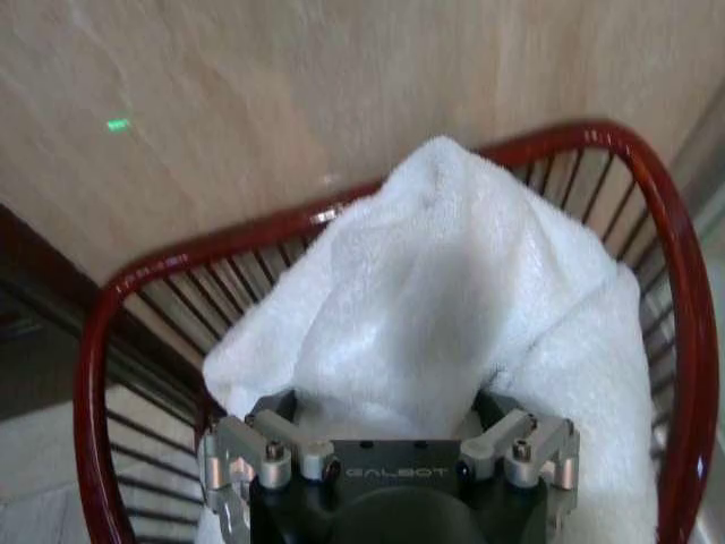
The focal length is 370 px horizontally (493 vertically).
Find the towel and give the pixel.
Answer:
(453, 316)

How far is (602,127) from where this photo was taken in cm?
24.1
